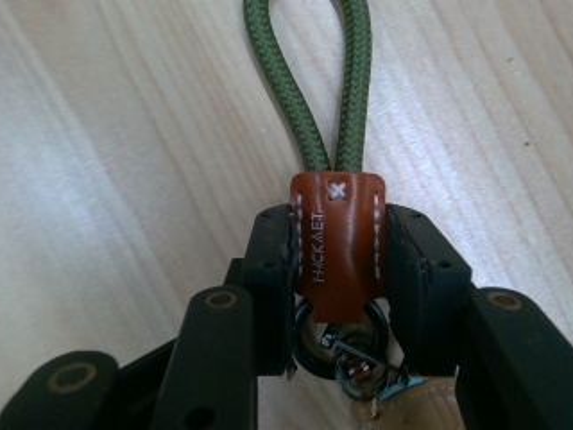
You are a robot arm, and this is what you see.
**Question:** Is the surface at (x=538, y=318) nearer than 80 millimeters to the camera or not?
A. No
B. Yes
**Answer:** B

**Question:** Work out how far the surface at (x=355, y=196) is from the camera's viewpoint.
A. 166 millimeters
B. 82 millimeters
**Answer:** B

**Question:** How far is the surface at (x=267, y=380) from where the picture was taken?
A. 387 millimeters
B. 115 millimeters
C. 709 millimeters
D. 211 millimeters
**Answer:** B

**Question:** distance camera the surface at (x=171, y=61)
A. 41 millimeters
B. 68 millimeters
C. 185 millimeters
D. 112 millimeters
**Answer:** D

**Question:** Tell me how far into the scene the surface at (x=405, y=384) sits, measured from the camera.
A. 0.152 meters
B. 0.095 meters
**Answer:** B

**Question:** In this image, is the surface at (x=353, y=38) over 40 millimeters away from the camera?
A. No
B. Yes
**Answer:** B

